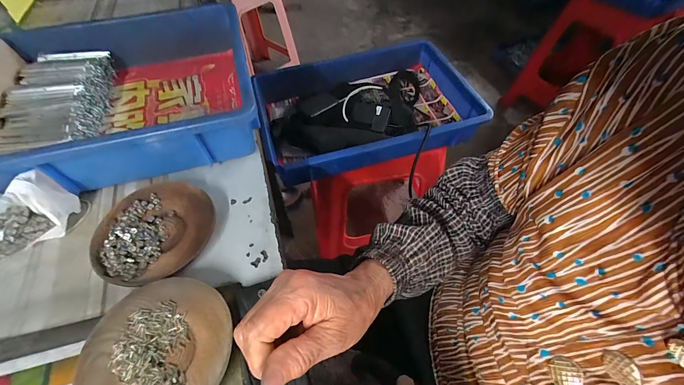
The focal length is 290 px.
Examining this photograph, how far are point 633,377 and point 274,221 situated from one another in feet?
0.967

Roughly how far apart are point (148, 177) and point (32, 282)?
14.4 cm

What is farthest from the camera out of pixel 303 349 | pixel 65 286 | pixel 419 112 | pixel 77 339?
pixel 419 112

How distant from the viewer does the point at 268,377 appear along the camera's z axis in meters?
0.170

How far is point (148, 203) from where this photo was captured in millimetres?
323

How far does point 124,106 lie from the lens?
43.3cm

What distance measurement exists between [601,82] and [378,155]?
14.13 inches

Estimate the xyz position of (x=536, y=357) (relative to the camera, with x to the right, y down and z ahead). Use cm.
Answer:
(14.0, 11.9, 21.0)

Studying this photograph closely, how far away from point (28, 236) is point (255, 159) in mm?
241

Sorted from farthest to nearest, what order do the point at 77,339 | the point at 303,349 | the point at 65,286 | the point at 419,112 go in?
the point at 419,112
the point at 65,286
the point at 77,339
the point at 303,349

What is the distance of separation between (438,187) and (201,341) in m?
0.292

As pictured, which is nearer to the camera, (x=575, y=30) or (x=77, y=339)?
(x=77, y=339)

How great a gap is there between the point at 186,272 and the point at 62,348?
10.7 cm

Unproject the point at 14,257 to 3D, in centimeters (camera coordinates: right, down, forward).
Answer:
(-33.2, 6.6, 29.7)

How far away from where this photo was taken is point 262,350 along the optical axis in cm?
18.2

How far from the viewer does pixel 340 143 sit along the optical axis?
1.801ft

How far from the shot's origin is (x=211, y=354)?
23.5cm

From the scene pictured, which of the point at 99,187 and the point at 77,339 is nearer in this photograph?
the point at 77,339

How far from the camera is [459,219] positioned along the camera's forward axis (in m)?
0.326

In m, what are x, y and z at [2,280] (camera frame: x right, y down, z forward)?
(-0.332, 0.085, 0.286)

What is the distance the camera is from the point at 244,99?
1.089ft

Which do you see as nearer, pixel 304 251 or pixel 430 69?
pixel 430 69

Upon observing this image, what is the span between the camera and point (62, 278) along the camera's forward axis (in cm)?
28.8
